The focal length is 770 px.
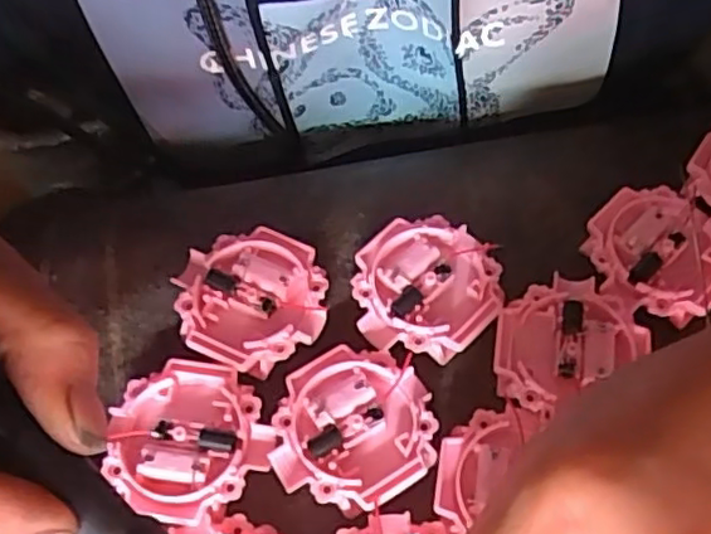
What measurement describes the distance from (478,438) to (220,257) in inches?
4.46

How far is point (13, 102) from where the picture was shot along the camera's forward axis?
0.339 m

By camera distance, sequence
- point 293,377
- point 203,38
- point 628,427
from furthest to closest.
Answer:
point 203,38, point 293,377, point 628,427

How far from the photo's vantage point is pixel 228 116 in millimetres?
338

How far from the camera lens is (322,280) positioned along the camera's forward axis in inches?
11.05

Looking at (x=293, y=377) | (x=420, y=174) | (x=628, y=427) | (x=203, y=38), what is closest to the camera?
(x=628, y=427)

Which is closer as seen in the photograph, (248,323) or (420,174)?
(248,323)

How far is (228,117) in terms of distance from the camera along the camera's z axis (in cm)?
33.9

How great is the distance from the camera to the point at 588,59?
321 mm

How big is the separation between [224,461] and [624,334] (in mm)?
142

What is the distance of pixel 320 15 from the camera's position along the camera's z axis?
288mm

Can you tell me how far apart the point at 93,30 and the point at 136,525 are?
18.6 centimetres

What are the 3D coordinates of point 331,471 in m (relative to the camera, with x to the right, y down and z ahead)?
(-0.008, 0.066, 0.247)

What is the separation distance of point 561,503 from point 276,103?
8.85 inches

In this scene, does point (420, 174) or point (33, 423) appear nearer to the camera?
point (33, 423)

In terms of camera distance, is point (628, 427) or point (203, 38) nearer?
point (628, 427)

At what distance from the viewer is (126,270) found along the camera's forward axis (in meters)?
0.301

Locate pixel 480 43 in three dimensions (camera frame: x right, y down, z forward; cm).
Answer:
(4.8, -8.7, 29.6)

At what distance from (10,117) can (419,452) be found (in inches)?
9.19

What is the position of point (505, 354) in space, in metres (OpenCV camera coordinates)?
(0.052, 0.030, 0.263)

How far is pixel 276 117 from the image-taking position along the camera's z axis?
343 mm

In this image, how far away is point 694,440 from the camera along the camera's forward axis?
0.165m
